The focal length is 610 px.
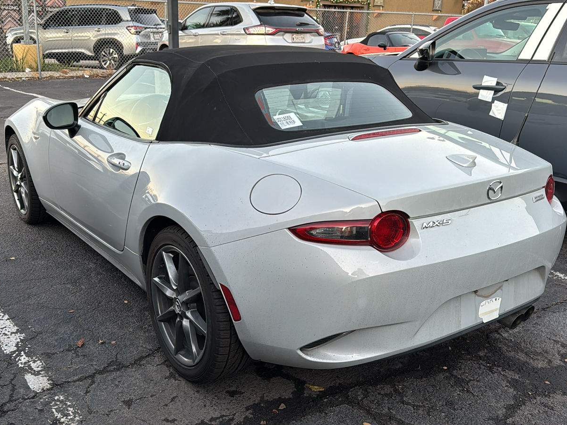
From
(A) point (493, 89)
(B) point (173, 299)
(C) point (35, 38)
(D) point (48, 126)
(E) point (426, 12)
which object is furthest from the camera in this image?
(E) point (426, 12)

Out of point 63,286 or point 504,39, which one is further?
point 504,39

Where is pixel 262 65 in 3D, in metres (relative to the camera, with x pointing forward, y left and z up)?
(3.10, 0.10, 0.75)

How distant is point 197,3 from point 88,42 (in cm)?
298

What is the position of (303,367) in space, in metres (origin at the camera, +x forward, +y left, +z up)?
(2.48, -0.08, -0.63)

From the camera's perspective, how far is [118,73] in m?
3.73

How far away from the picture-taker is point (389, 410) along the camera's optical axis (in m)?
2.60

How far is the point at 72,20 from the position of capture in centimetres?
1559

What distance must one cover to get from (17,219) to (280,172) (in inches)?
127

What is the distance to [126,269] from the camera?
10.8 ft

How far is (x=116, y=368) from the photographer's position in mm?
2867

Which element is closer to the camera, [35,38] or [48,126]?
[48,126]

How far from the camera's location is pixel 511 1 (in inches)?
183

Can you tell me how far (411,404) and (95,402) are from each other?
4.48 feet

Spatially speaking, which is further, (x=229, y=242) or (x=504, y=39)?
(x=504, y=39)

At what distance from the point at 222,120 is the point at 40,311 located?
5.08 ft

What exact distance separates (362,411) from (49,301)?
76.9 inches

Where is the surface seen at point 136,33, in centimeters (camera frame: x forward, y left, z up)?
(1502, 363, 443)

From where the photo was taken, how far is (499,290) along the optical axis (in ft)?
8.45

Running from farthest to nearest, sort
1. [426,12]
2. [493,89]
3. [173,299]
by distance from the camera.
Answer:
[426,12] > [493,89] > [173,299]

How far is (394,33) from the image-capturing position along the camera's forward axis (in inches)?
614

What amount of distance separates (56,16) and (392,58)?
42.7 feet

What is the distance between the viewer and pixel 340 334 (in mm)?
2279
